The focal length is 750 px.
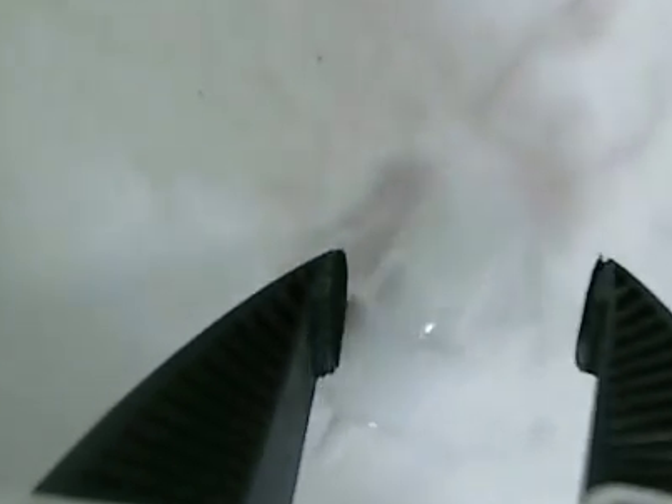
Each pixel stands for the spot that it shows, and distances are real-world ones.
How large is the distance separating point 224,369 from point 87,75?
0.061 m

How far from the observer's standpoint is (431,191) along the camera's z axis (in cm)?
13.2

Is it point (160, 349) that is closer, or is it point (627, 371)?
point (627, 371)

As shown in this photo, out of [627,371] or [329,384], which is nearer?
[627,371]

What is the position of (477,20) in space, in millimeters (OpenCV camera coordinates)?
(23, -38, 121)

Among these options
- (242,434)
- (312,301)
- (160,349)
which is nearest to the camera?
(242,434)

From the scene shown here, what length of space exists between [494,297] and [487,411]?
2.4 centimetres

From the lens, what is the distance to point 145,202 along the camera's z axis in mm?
141

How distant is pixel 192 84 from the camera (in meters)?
0.132

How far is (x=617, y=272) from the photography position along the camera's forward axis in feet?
0.394

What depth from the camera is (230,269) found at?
14.3cm

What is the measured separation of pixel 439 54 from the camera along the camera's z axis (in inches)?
4.88

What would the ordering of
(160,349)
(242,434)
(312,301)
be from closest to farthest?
1. (242,434)
2. (312,301)
3. (160,349)

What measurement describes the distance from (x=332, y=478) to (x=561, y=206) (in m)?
0.072

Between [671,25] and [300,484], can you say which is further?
[300,484]

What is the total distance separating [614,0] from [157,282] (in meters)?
0.096

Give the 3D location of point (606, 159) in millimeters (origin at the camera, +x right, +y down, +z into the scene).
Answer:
(47, -16, 126)

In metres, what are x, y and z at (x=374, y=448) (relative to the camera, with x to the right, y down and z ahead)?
(0.008, 0.039, 0.152)

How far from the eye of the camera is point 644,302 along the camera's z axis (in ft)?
0.371

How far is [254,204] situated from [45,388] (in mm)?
58

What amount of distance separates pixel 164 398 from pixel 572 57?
0.269 ft

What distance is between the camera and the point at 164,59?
0.131m

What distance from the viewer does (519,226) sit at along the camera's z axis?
132 mm
